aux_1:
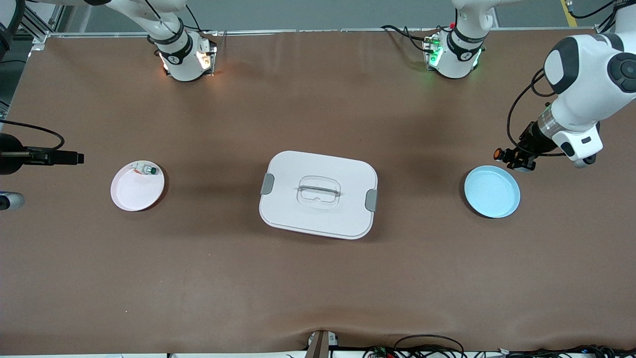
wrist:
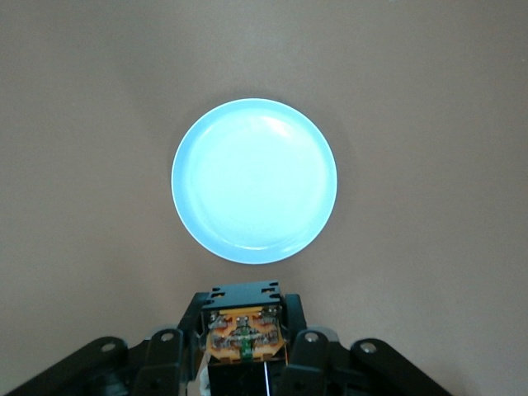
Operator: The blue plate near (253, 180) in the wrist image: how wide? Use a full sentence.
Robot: Measured across, the blue plate near (253, 180) in the wrist image comes to 19 cm.
